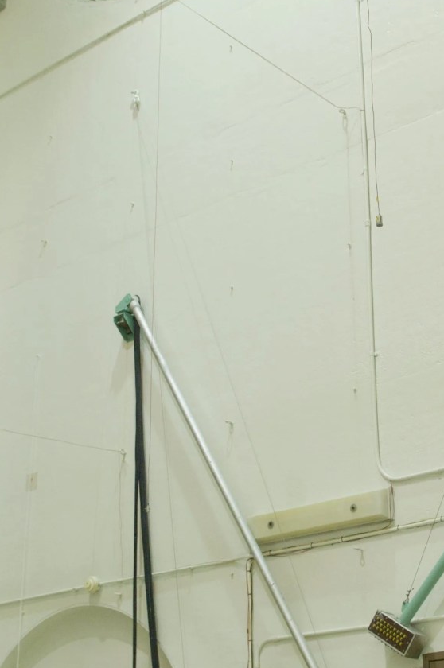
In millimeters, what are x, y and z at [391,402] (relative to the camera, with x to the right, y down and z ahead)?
(964, 390, 6426)

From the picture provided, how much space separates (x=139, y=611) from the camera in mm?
7330

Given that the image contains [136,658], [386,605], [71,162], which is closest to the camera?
[386,605]

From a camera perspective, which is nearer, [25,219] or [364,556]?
[364,556]

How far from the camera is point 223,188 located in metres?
7.87

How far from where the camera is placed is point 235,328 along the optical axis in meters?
7.44

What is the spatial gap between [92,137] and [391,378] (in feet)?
12.2

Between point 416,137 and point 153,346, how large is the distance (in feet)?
7.45

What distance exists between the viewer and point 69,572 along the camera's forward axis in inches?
311

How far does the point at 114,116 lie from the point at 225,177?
148 cm

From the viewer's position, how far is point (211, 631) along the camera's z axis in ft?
22.5

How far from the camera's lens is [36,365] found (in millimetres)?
8770

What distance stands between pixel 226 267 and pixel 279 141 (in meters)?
0.90

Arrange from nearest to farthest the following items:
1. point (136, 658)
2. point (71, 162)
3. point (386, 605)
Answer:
point (386, 605)
point (136, 658)
point (71, 162)

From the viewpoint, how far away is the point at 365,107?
7170mm

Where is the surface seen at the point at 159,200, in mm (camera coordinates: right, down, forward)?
(-440, -954, 8306)

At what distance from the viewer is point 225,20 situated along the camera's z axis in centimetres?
836

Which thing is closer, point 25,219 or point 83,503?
point 83,503

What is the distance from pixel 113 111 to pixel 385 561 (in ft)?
14.5

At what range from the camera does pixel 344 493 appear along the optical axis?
21.2 ft

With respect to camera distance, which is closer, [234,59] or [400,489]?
[400,489]

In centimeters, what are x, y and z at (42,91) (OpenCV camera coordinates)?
(-148, -202, 974)

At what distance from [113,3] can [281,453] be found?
437 cm
